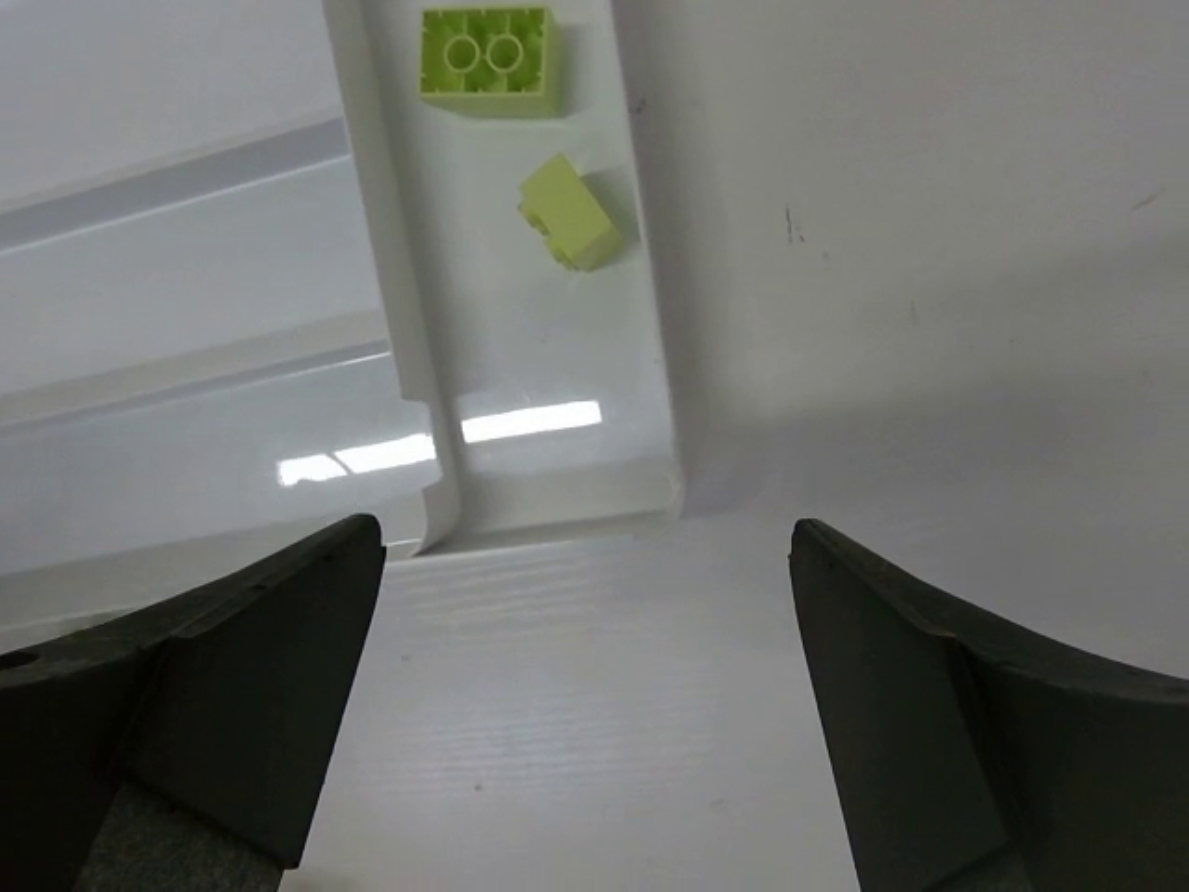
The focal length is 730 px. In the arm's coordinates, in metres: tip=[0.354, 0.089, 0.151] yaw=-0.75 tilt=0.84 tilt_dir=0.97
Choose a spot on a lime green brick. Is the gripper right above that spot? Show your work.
Lime green brick: pixel (489, 56)
Going straight down, the gripper lands at: (657, 476)
Offset right in the image ≈ -0.058 m
Offset up in the image ≈ 0.151 m
Image right, in the arm's axes = (cos(yaw), sin(yaw)) = (cos(-0.75), sin(-0.75)) = (0.732, -0.682)
Image up, in the arm's axes = (-sin(yaw), cos(yaw)) = (0.682, 0.732)
Move = offset right × image right + offset up × image up = -0.058 × (0.732, -0.682) + 0.151 × (0.682, 0.732) = (0.061, 0.150) m
New position = tip + move = (0.354, 0.089) + (0.061, 0.150) = (0.415, 0.239) m
Distance to move = √(0.061² + 0.150²) = 0.162 m
Lined up (within 0.02 m)? 0.162 ≥ 0.02, so no
